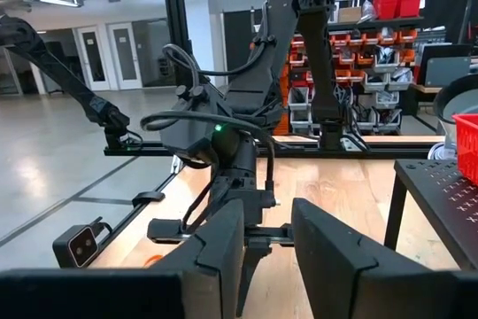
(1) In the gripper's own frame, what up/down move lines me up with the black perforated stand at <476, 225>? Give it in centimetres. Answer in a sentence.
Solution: The up/down offset of the black perforated stand at <476, 225> from the tool axis, in the gripper frame, is 6.3 centimetres down.
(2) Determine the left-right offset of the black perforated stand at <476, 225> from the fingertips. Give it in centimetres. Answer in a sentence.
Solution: Measured left/right from the fingertips, the black perforated stand at <476, 225> sits 16.6 centimetres right.
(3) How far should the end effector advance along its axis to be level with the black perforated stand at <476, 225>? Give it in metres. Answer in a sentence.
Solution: Along the gripper's pointing direction, the black perforated stand at <476, 225> lies ahead of the fingertips by 0.085 metres.
